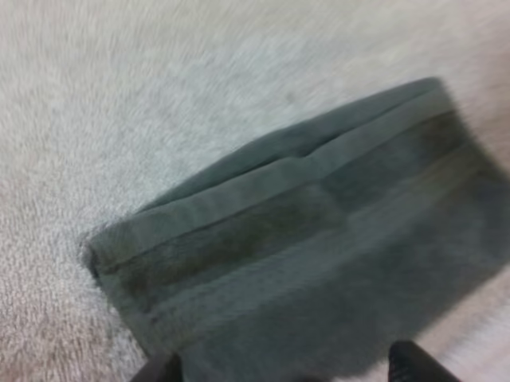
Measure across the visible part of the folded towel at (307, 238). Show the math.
Real size ≈ 13.0 cm
Edge pixels: (250, 143), (380, 358)
Size in the image = √((380 − 250)² + (358 − 143)²) = 251 px
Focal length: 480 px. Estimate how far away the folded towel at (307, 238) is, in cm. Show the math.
Distance = focal length × real size ÷ size in the image = 480 × 13.0 ÷ 251 = 24.9 cm
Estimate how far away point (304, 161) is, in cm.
27.9
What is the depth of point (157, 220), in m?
0.226
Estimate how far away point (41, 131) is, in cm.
22.5
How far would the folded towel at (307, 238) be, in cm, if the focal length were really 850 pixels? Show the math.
Distance = focal length × real size ÷ size in the image = 850 × 13.0 ÷ 251 = 44.0 cm
